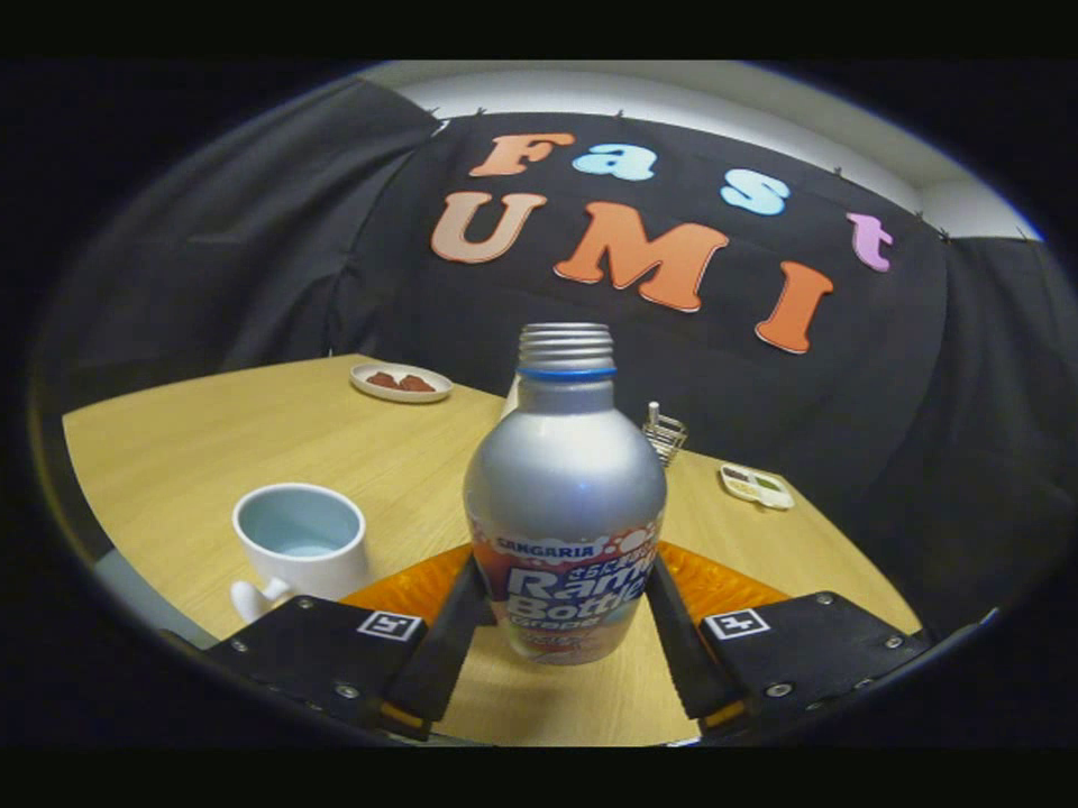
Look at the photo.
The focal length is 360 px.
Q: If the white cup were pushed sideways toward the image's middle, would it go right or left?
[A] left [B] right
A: [B]
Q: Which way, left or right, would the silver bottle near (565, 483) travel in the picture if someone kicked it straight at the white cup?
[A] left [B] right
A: [A]
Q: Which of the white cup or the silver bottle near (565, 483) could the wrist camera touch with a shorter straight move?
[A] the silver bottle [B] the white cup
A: [A]
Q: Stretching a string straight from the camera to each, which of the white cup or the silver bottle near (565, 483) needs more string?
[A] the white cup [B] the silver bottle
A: [A]
